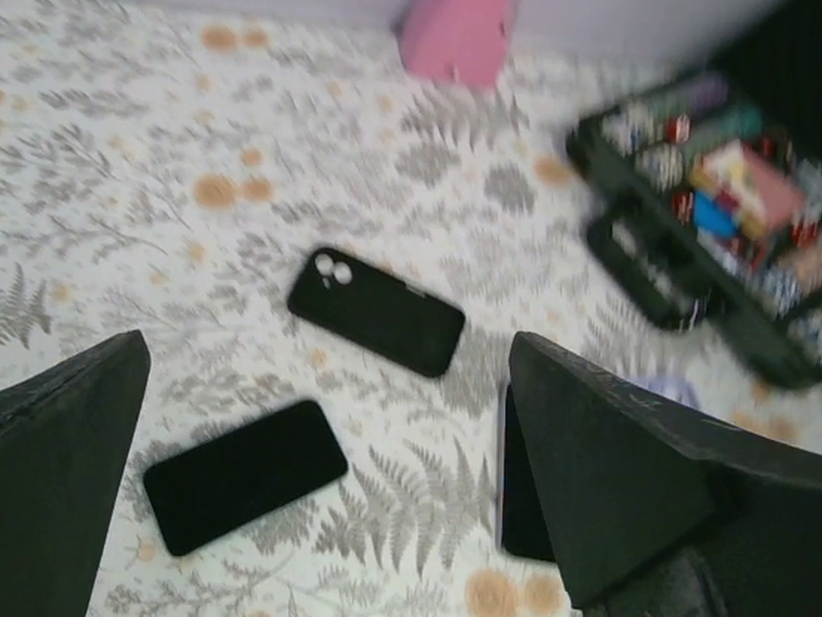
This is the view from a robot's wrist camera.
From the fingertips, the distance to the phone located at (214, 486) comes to 14.2 inches.
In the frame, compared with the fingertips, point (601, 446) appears lower.
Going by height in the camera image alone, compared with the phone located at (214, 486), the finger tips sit higher.
